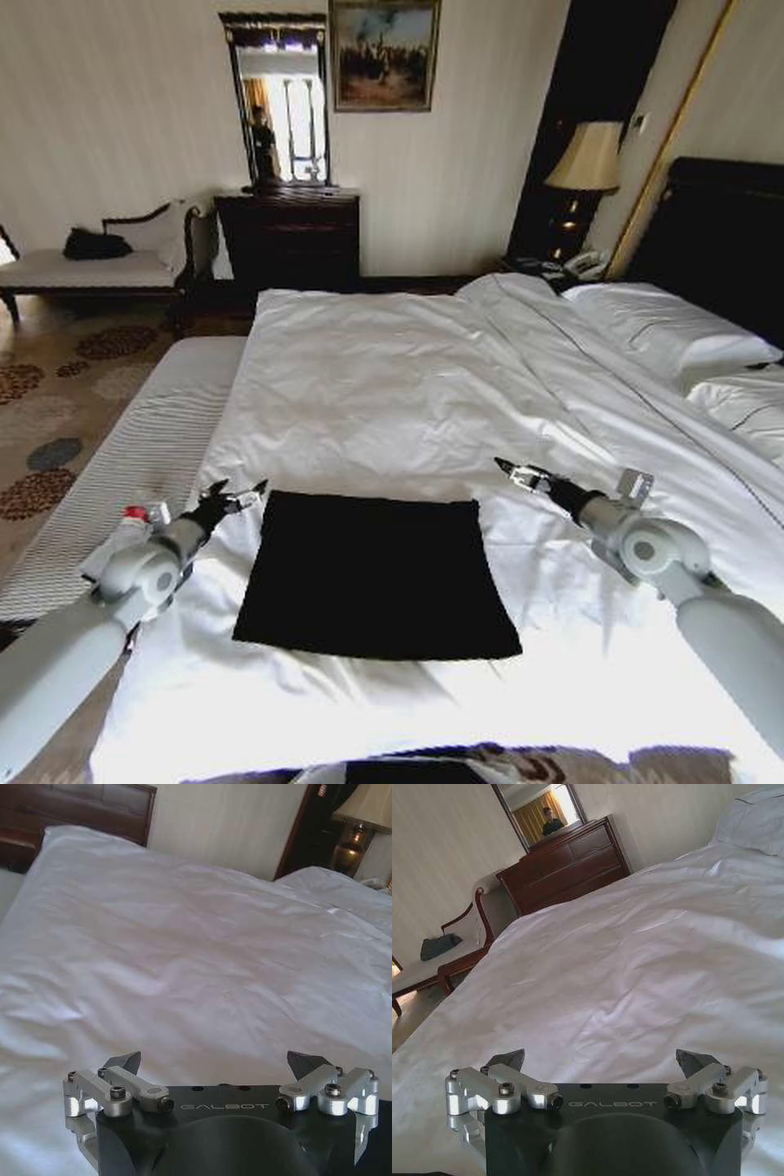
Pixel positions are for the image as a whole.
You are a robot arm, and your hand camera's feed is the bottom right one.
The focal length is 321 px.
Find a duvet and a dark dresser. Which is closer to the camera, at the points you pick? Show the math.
Duvet: pixel (655, 947), depth ≈ 65.6 cm
Dark dresser: pixel (569, 866), depth ≈ 290.3 cm
Compare the depths: 65.6 < 290.3
Closer: duvet
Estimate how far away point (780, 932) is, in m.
0.50
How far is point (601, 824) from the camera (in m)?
2.70
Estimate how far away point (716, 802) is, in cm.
290.3
